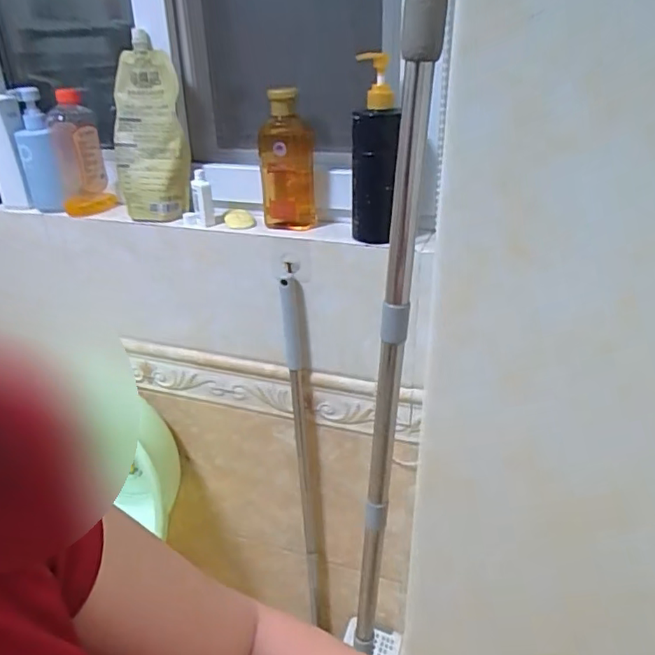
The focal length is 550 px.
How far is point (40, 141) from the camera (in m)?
0.750
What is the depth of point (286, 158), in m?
0.694
